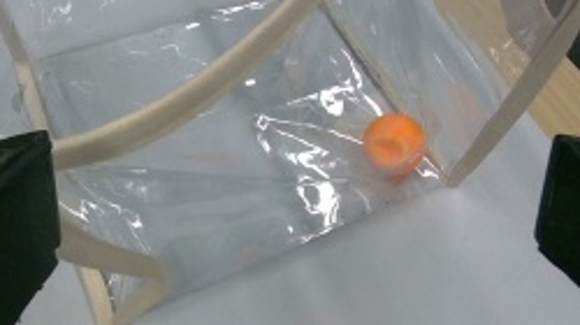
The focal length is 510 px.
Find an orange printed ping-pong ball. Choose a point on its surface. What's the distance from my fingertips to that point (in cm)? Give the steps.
Where the fingertips would meet: at (294, 149), depth: about 11.2 cm
Orange printed ping-pong ball: at (393, 133), depth: about 31.9 cm
Ahead = object depth - fingertip depth = 31.9 - 11.2 = 20.7 cm
Right of the fingertips: about 7.9 cm
Down from the fingertips: about 0.2 cm
Total distance = sqrt(ahead^2 + right^2 + down^2) = sqrt(20.7^2 + 7.9^2 + 0.2^2) = 22.2 cm
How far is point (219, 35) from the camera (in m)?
0.397
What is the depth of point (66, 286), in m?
0.288
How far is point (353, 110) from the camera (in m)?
0.371
